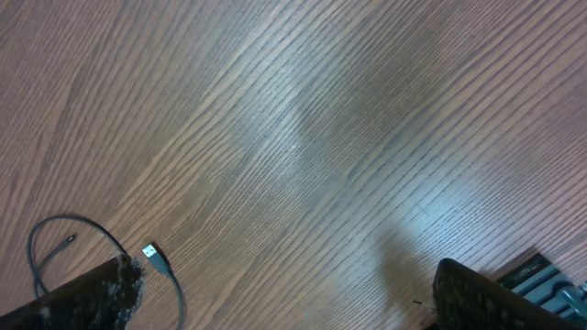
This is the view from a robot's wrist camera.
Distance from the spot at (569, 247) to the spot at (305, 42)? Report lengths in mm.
343
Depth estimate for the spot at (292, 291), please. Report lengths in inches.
14
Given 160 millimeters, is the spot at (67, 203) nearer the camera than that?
no
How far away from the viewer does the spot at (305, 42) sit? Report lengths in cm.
28
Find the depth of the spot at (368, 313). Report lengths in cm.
36
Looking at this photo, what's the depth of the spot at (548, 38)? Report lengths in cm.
26
